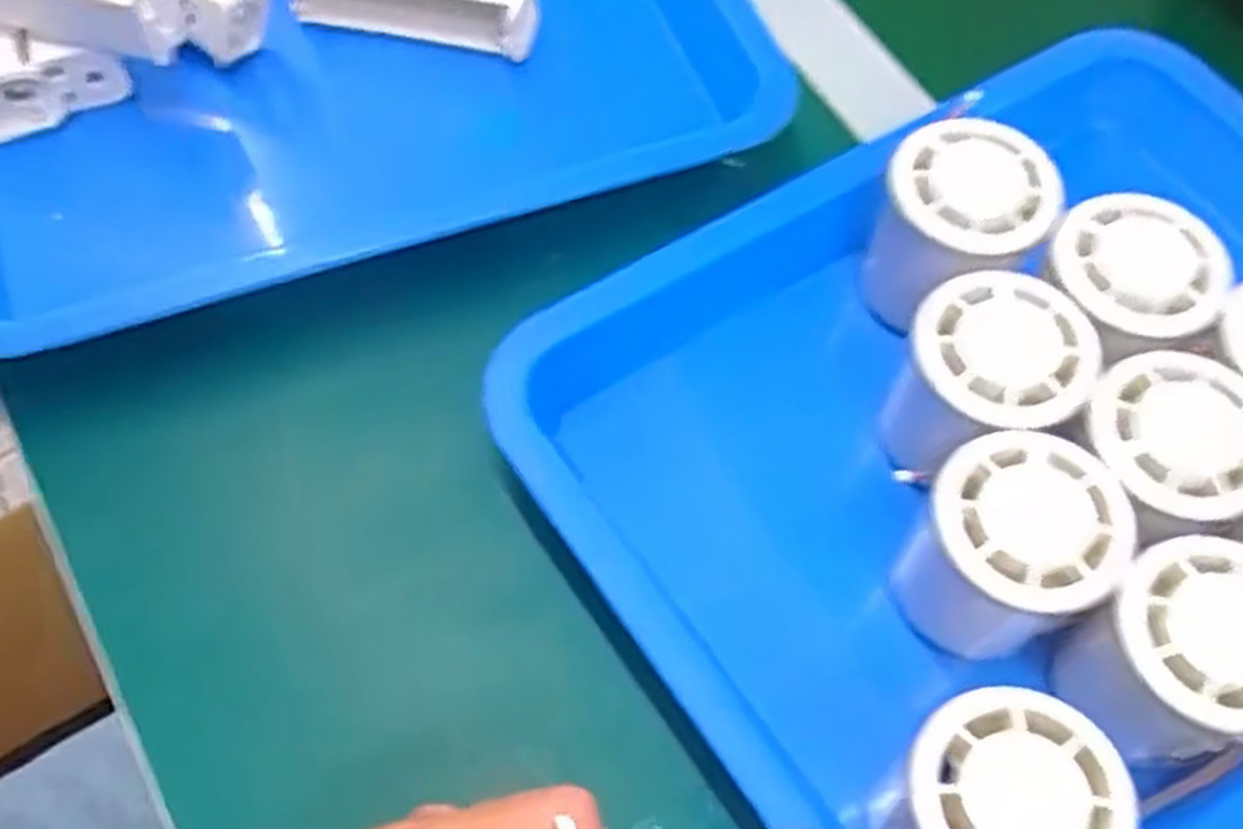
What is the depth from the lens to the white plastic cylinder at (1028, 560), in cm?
32.6
